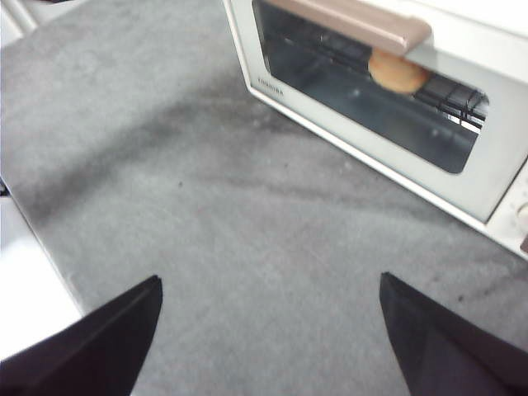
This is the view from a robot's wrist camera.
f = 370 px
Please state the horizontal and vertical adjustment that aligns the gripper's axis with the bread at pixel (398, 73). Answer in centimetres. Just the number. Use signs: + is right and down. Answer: [10.3, -5.6]
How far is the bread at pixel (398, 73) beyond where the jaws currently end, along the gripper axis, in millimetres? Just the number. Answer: 214
